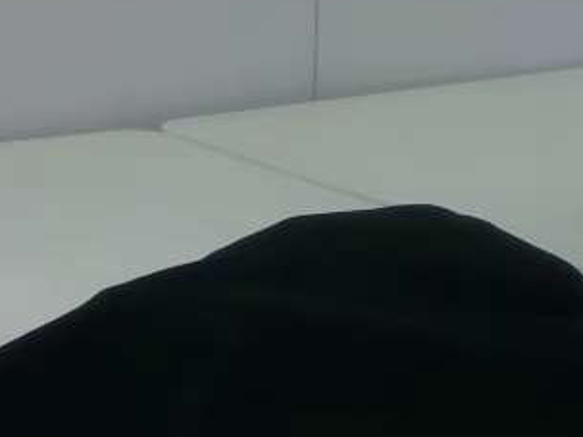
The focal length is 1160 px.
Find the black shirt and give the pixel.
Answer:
[445,432]

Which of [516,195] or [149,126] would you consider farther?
[149,126]

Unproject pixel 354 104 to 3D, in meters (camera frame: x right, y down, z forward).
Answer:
(0.057, -0.102, 1.049)

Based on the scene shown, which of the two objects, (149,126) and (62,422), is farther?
(149,126)

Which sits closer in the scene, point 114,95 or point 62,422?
point 62,422

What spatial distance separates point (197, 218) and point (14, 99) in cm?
26.2

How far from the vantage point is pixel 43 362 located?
1.430 feet

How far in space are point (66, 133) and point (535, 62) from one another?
0.544 m

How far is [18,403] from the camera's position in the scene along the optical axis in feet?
1.386

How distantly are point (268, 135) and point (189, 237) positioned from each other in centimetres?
27.5

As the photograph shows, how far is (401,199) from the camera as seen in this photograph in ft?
2.409

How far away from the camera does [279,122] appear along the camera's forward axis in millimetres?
962

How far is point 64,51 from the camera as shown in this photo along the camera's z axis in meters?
0.891

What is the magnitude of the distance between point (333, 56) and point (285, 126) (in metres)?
0.137

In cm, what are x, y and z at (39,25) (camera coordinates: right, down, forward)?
(-18.8, -14.3, 87.3)

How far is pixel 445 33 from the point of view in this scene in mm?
1132

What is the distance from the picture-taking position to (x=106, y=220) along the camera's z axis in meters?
0.675

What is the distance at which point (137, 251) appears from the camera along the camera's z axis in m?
0.621
